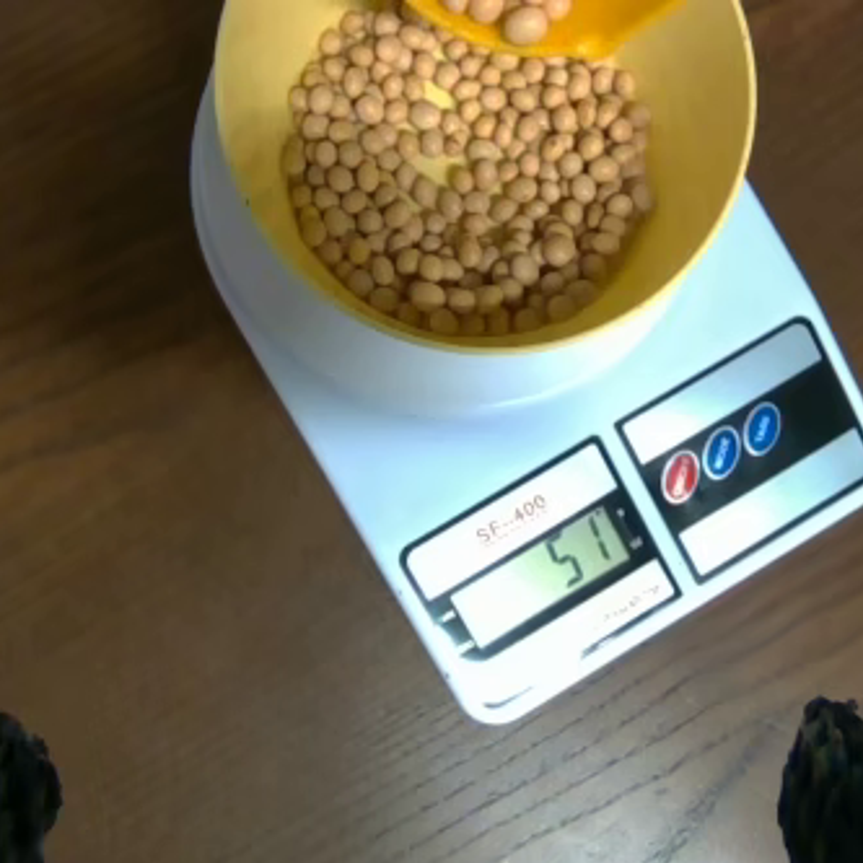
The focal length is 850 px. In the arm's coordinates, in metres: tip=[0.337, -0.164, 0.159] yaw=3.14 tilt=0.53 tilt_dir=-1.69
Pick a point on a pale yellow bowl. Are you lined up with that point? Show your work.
Pale yellow bowl: at (685, 60)
Where the gripper would land: (384, 617)
Gap right in the image ≈ 0.069 m
Gap up in the image ≈ 0.139 m
Image right, in the arm's axes = (cos(yaw), sin(yaw)) = (cos(3.14), sin(3.14)) = (-1.000, 0.002)
Image up, in the arm's axes = (-sin(yaw), cos(yaw)) = (-0.002, -1.000)
Move = gap right × image right + gap up × image up = 0.069 × (-1.000, 0.002) + 0.139 × (-0.002, -1.000) = (-0.069, -0.139) m
New position = tip + move = (0.337, -0.164) + (-0.069, -0.139) = (0.268, -0.303) m
Distance to move = √((-0.069)² + (-0.139)²) = 0.155 m
Lined up (within 0.02 m)? 0.155 ≥ 0.02, so no
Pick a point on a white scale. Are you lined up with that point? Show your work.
White scale: at (667, 475)
Where the gripper would land: (384, 617)
Gap right in the image ≈ 0.082 m
Gap up in the image ≈ 0.044 m
Image right, in the arm's axes = (cos(yaw), sin(yaw)) = (cos(3.14), sin(3.14)) = (-1.000, 0.002)
Image up, in the arm's axes = (-sin(yaw), cos(yaw)) = (-0.002, -1.000)
Move = gap right × image right + gap up × image up = 0.082 × (-1.000, 0.002) + 0.044 × (-0.002, -1.000) = (-0.082, -0.044) m
New position = tip + move = (0.337, -0.164) + (-0.082, -0.044) = (0.255, -0.208) m
Distance to move = √((-0.082)² + (-0.044)²) = 0.093 m
Lined up (within 0.02 m)? 0.093 ≥ 0.02, so no
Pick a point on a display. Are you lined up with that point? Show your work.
Display: at (581, 553)
Where the gripper would land: (384, 617)
Gap right in the image ≈ 0.057 m
Gap up in the image ≈ 0.021 m
Image right, in the arm's axes = (cos(yaw), sin(yaw)) = (cos(3.14), sin(3.14)) = (-1.000, 0.002)
Image up, in the arm's axes = (-sin(yaw), cos(yaw)) = (-0.002, -1.000)
Move = gap right × image right + gap up × image up = 0.057 × (-1.000, 0.002) + 0.021 × (-0.002, -1.000) = (-0.057, -0.021) m
New position = tip + move = (0.337, -0.164) + (-0.057, -0.021) = (0.280, -0.185) m
Distance to move = √((-0.057)² + (-0.021)²) = 0.061 m
Lined up (within 0.02 m)? 0.061 ≥ 0.02, so no
